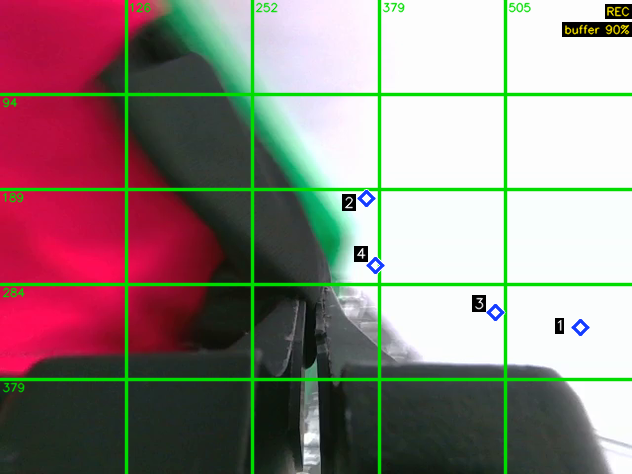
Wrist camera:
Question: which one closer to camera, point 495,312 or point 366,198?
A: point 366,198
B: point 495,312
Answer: A

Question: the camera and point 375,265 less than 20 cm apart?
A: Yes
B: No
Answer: B

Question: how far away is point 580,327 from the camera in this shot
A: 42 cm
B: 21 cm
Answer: A

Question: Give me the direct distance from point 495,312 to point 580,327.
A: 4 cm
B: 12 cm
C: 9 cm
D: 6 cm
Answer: C

